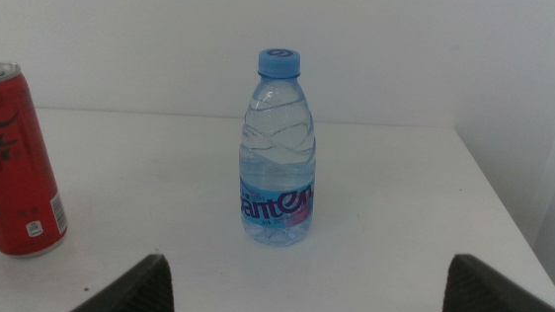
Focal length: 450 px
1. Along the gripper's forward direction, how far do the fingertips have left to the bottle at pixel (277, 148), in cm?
22.7 centimetres
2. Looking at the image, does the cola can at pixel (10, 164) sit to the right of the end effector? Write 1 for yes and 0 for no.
0
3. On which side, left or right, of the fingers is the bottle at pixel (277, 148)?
left
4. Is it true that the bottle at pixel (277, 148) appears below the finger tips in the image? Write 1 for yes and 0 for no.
0
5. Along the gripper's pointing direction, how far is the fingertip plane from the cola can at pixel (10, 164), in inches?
8.1 inches
